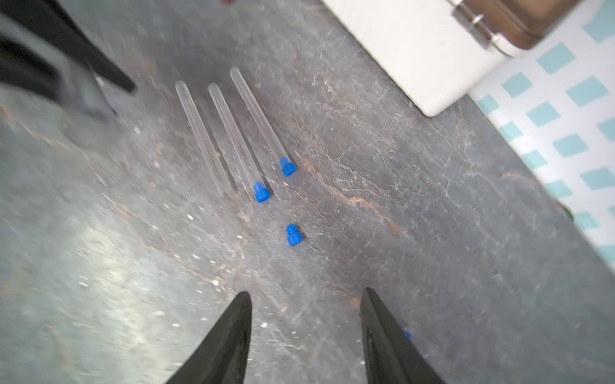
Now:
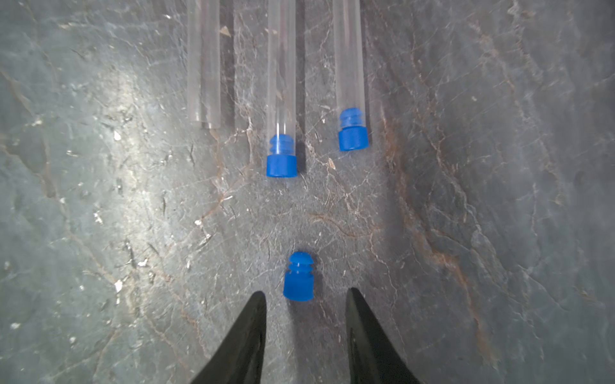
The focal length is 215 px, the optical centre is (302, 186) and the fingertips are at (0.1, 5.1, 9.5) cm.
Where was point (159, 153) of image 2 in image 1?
[210, 215]
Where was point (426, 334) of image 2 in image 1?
[366, 236]
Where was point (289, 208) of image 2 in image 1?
[276, 211]
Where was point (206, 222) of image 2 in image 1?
[243, 234]
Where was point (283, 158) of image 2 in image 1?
[261, 191]
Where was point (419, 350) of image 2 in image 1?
[366, 245]
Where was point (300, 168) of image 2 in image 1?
[272, 192]
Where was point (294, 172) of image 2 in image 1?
[269, 195]
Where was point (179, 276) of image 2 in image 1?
[241, 265]
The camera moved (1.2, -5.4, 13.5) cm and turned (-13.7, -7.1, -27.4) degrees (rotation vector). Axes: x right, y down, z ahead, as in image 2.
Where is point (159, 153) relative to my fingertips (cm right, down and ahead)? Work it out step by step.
In image 1: (210, 215)
Lens distortion: small
Without the rotation = (210, 215) rotated by (13.7, 7.1, 27.4) degrees = (247, 127)
Parallax in x = 247 - 159 = 88 px
Pixels from centre = 247 - 302 = -55 px
Depth = (focal length * move right - pixels from centre * move ahead) / parallax = (215 * 1.2 - (-55) * 13.5) / 88 = (258 - (-742.5)) / 88 = 1000.5 / 88 = 11.4 cm
Right of the camera ≈ -7.6 cm
Down from the camera ≈ -1.6 cm
From the fingertips = (right, down, depth) - fingertips = (-7.6, -1.6, 11.4) - (0.1, 5.1, 9.5) = (-7.7, -6.7, 1.9) cm
Is that point where the fingertips would close? no
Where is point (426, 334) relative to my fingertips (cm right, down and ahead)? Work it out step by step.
In image 1: (366, 236)
Lens distortion: small
Without the rotation = (366, 236) rotated by (13.7, 7.1, 27.4) degrees = (373, 216)
Parallax in y = 216 - 334 = -118 px
Pixels from centre = 216 - 186 = 30 px
Depth = (focal length * move down - pixels from centre * move ahead) / parallax = (215 * (-5.4) - 30 * 13.5) / (-118) = (-1161 - 405) / (-118) = -1566 / (-118) = 13.3 cm
Right of the camera ≈ 7.7 cm
Down from the camera ≈ 8.6 cm
From the fingertips = (right, down, depth) - fingertips = (7.7, 8.6, 13.3) - (0.1, 5.1, 9.5) = (7.6, 3.5, 3.8) cm
Is that point where the fingertips would close? no
